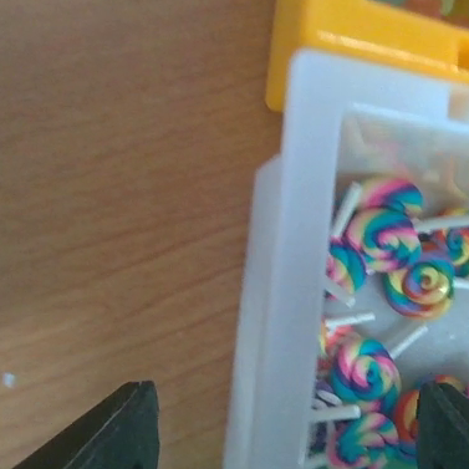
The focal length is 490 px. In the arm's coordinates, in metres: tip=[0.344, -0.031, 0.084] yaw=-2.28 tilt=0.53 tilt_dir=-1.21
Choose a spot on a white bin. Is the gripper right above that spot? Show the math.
White bin: at (358, 117)
Going straight down, the gripper lands at: (290, 413)
Offset right in the image: about 0.014 m
Offset up in the image: about 0.058 m
Image right, in the arm's axes = (cos(yaw), sin(yaw)) = (cos(-2.28), sin(-2.28)) = (-0.651, -0.759)
Image up, in the arm's axes = (-sin(yaw), cos(yaw)) = (0.759, -0.651)
Move = offset right * image right + offset up * image up = 0.014 * (-0.651, -0.759) + 0.058 * (0.759, -0.651) = (0.035, -0.048) m
Goal = tip + move = (0.344, -0.031) + (0.035, -0.048) = (0.379, -0.079) m
Distance to move = sqrt(0.035^2 + (-0.048)^2) = 0.059 m
Lined up (within 0.02 m)? 0.059 >= 0.02, so no
